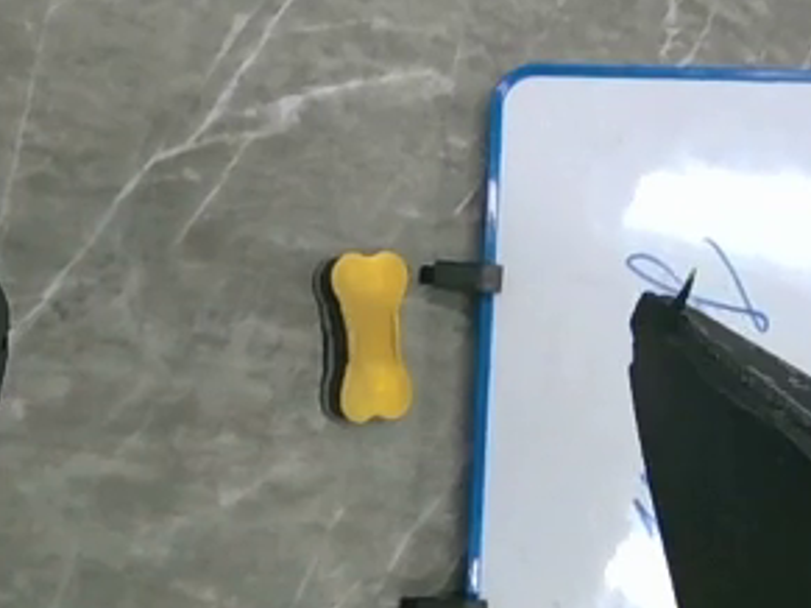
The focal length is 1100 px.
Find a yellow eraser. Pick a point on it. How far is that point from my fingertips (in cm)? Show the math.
Where the fingertips would meet: at (314, 312), depth ≈ 14.9 cm
Yellow eraser: at (358, 285), depth ≈ 47.9 cm
Ahead = object depth − fingertip depth = 47.9 − 14.9 = 33.0 cm
Right of the fingertips ≈ 0.6 cm
Down from the fingertips ≈ 2.7 cm
Total distance = √(ahead² + right² + down²) = √(33.0² + 0.6² + 2.7²) = 33.1 cm
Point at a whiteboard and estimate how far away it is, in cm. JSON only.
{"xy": [804, 191], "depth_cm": 49.4}
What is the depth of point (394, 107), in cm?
52.2
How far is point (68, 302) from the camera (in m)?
0.44
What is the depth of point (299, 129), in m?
0.50
